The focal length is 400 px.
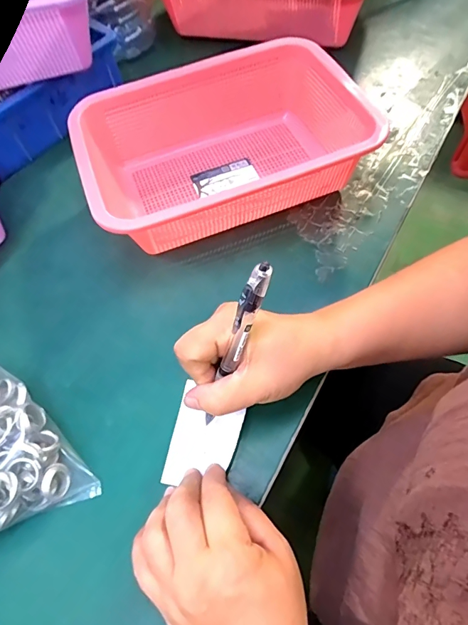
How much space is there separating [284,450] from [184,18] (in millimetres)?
562

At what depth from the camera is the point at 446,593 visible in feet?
0.564

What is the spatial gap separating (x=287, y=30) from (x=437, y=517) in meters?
0.563

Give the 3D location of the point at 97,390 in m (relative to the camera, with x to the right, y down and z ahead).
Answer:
(-0.111, 0.063, 0.327)

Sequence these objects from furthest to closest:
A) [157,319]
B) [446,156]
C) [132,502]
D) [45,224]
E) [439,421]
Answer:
[446,156], [45,224], [157,319], [132,502], [439,421]

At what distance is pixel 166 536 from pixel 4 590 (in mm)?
125

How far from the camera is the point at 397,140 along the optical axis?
438mm

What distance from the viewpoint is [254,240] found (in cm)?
38.7

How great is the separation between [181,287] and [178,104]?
0.224m

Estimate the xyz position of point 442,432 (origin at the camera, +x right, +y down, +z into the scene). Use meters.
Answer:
(0.114, 0.066, 0.220)

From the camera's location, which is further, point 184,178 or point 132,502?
point 184,178

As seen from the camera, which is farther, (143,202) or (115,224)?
(143,202)

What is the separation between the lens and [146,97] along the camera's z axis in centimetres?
42.4

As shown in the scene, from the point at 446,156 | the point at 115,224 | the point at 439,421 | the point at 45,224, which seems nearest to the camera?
the point at 439,421

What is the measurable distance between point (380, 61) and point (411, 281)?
14.41 inches

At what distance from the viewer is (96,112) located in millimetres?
399

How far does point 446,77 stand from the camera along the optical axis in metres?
0.483

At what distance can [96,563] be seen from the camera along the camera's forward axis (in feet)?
0.877

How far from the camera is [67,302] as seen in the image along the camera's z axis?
1.204 feet

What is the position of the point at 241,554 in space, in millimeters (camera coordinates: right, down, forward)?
(4, 131, 217)

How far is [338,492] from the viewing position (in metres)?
0.365

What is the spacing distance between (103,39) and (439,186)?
122.7 cm

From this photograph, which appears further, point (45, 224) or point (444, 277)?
point (45, 224)
